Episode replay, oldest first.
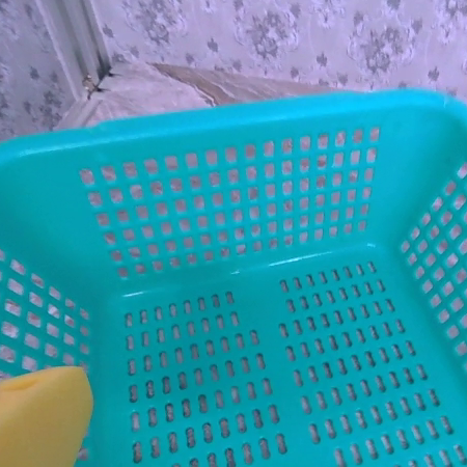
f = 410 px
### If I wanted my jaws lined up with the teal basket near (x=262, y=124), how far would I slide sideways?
Measured sideways from the fingers, the position of the teal basket near (x=262, y=124) is 1.5 cm left.

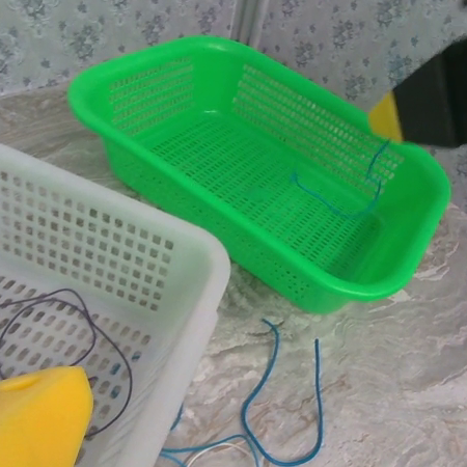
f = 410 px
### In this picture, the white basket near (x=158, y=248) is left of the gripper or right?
In this image, the white basket near (x=158, y=248) sits on the gripper's left.

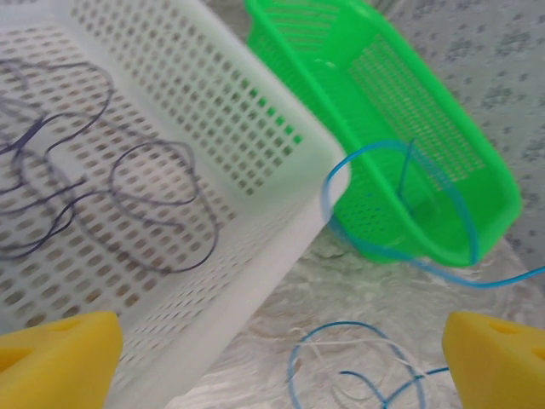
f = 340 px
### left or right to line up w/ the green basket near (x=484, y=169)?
To reach the green basket near (x=484, y=169), the hand has to go right.

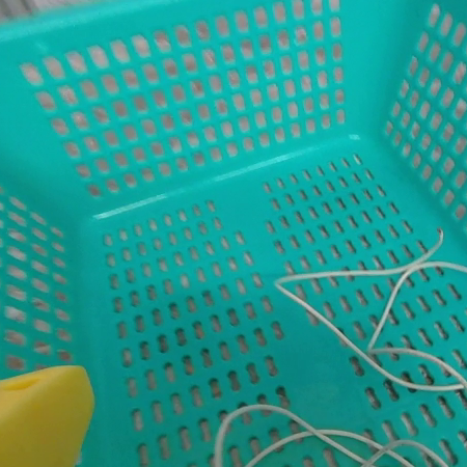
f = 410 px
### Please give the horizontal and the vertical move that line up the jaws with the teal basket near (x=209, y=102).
Relative to where the gripper currently aims, the teal basket near (x=209, y=102) lies 4.7 cm left and 4.2 cm up.

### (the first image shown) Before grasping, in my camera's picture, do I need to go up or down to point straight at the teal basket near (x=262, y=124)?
In the camera picture, the vertical way to aim at the teal basket near (x=262, y=124) is up.

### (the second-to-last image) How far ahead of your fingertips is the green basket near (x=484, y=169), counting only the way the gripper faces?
The forward distance from the fingertips along the gripper's axis to the green basket near (x=484, y=169) is 35.1 cm.

